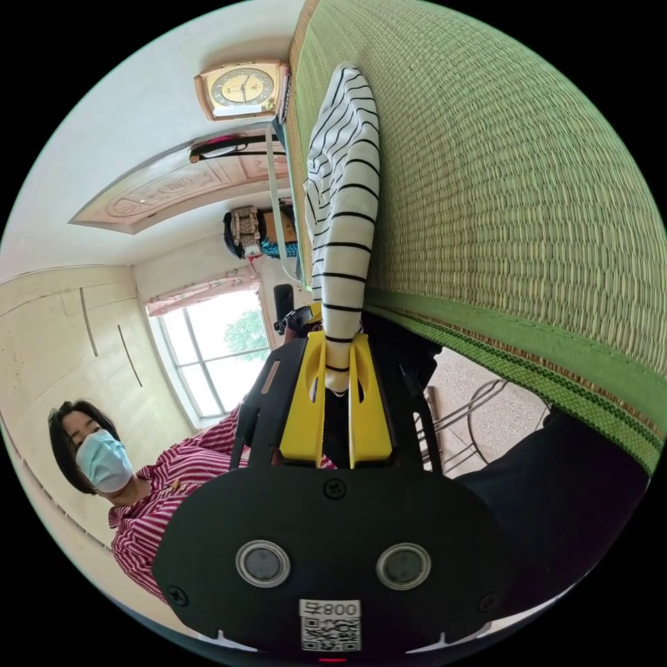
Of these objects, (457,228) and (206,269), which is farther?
(206,269)

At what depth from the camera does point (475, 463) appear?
63.4cm

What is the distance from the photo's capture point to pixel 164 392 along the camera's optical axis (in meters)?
2.244

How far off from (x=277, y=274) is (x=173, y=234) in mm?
1380

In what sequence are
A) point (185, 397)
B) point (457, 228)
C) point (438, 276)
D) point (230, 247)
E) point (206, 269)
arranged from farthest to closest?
point (185, 397) → point (206, 269) → point (230, 247) → point (438, 276) → point (457, 228)

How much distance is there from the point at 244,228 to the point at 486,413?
2178mm

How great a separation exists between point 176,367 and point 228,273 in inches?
70.68

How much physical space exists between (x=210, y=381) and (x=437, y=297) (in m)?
3.422

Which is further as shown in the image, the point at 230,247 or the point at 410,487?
the point at 230,247

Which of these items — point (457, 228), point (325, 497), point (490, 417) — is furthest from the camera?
point (490, 417)

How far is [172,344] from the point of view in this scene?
2.427 meters

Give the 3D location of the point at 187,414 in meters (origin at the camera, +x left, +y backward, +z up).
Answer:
(2.454, -2.630, -1.258)

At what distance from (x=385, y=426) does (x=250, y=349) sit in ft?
9.761

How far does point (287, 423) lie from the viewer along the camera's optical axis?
0.068 meters

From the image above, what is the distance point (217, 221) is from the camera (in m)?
1.659

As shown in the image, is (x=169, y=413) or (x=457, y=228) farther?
(x=169, y=413)

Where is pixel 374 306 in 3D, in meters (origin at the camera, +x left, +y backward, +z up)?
(-0.042, -0.185, 0.034)

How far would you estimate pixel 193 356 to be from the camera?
2.577 metres

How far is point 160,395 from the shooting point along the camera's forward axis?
2129mm

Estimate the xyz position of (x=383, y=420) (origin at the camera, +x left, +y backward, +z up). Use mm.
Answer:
(-20, -70, -31)

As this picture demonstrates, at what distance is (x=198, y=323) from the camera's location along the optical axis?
7.971 feet

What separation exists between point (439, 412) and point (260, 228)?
6.828ft

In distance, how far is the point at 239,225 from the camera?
1511 millimetres
